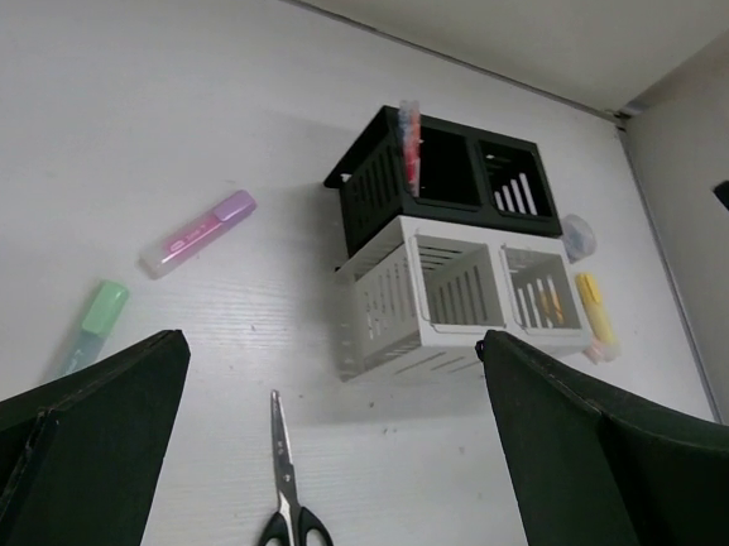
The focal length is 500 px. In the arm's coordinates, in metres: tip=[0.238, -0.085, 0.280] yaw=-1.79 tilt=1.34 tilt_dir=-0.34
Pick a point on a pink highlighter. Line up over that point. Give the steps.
Pink highlighter: pixel (166, 254)
Spot straight below the gripper: (184, 442)
Error right in the picture ~ -0.037 m
Error up in the picture ~ 0.147 m
Picture right, in the arm's axes = (cos(yaw), sin(yaw)) = (cos(-1.79), sin(-1.79)) = (-0.217, -0.976)
Picture up, in the arm's axes = (-sin(yaw), cos(yaw)) = (0.976, -0.217)
Move = error right * picture right + error up * picture up = -0.037 * (-0.217, -0.976) + 0.147 * (0.976, -0.217) = (0.152, 0.004) m
Goal = tip + move = (0.238, -0.085) + (0.152, 0.004) = (0.390, -0.081) m
Distance to move = sqrt(0.152**2 + 0.004**2) = 0.152 m
Lined up to begin with (within 0.02 m)? 0.152 >= 0.02, so no
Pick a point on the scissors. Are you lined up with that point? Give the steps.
Scissors: pixel (289, 526)
Spot straight below the gripper: (184, 442)
Error right in the picture ~ 0.087 m
Error up in the picture ~ -0.059 m
Picture right, in the arm's axes = (cos(yaw), sin(yaw)) = (cos(-1.79), sin(-1.79)) = (-0.217, -0.976)
Picture up, in the arm's axes = (-sin(yaw), cos(yaw)) = (0.976, -0.217)
Move = error right * picture right + error up * picture up = 0.087 * (-0.217, -0.976) + (-0.059) * (0.976, -0.217) = (-0.076, -0.072) m
Goal = tip + move = (0.238, -0.085) + (-0.076, -0.072) = (0.162, -0.157) m
Distance to move = sqrt((-0.076)**2 + (-0.072)**2) = 0.105 m
Lined up (within 0.02 m)? 0.105 >= 0.02, so no
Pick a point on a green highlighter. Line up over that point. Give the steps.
Green highlighter: pixel (101, 316)
Spot straight below the gripper: (184, 442)
Error right in the picture ~ -0.074 m
Error up in the picture ~ 0.085 m
Picture right, in the arm's axes = (cos(yaw), sin(yaw)) = (cos(-1.79), sin(-1.79)) = (-0.217, -0.976)
Picture up, in the arm's axes = (-sin(yaw), cos(yaw)) = (0.976, -0.217)
Move = error right * picture right + error up * picture up = -0.074 * (-0.217, -0.976) + 0.085 * (0.976, -0.217) = (0.099, 0.054) m
Goal = tip + move = (0.238, -0.085) + (0.099, 0.054) = (0.337, -0.031) m
Distance to move = sqrt(0.099**2 + 0.054**2) = 0.113 m
Lined up to begin with (within 0.02 m)? 0.113 >= 0.02, so no
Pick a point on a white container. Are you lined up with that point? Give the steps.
White container: pixel (435, 285)
Spot straight below the gripper: (184, 442)
Error right in the picture ~ 0.207 m
Error up in the picture ~ 0.153 m
Picture right, in the arm's axes = (cos(yaw), sin(yaw)) = (cos(-1.79), sin(-1.79)) = (-0.217, -0.976)
Picture up, in the arm's axes = (-sin(yaw), cos(yaw)) = (0.976, -0.217)
Move = error right * picture right + error up * picture up = 0.207 * (-0.217, -0.976) + 0.153 * (0.976, -0.217) = (0.104, -0.235) m
Goal = tip + move = (0.238, -0.085) + (0.104, -0.235) = (0.342, -0.320) m
Distance to move = sqrt(0.104**2 + (-0.235)**2) = 0.257 m
Lined up (within 0.02 m)? 0.257 >= 0.02, so no
